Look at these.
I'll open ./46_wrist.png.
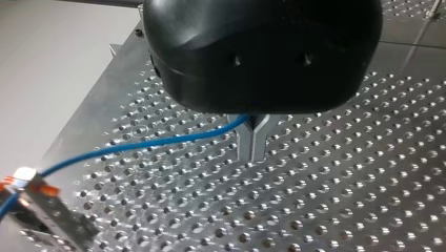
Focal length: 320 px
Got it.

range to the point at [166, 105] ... 35.4 centimeters
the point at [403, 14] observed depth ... 46.5 centimeters
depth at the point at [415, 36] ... 43.2 centimeters
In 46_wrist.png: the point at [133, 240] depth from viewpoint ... 26.3 centimeters
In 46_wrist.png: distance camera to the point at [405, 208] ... 27.4 centimeters
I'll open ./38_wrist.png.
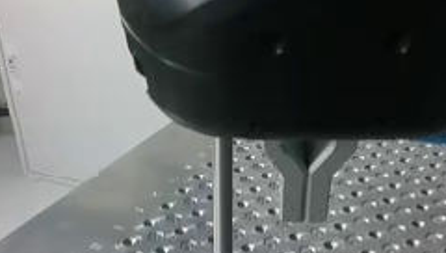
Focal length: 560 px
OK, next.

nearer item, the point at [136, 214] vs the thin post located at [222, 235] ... The thin post located at [222, 235]
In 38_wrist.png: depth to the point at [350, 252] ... 29.1 centimeters
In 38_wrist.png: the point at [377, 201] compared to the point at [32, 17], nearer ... The point at [377, 201]
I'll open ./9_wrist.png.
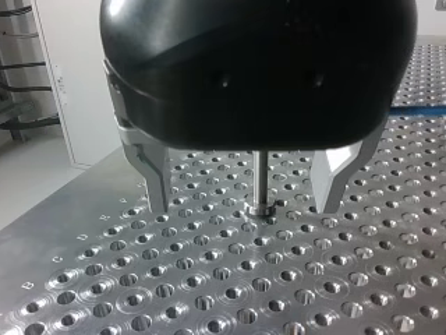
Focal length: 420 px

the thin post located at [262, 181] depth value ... 24.2 centimeters
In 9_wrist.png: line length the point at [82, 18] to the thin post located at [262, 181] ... 134.1 centimeters
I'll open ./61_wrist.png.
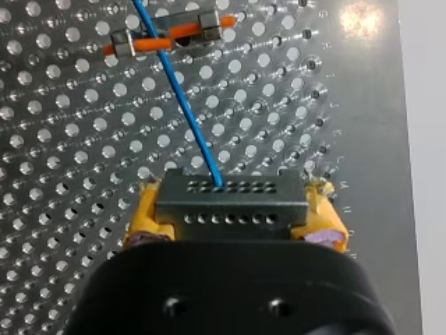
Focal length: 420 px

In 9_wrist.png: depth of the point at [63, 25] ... 143.1 centimeters
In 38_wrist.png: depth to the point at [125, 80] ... 147.8 centimeters
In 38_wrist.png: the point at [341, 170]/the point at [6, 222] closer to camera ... The point at [341, 170]
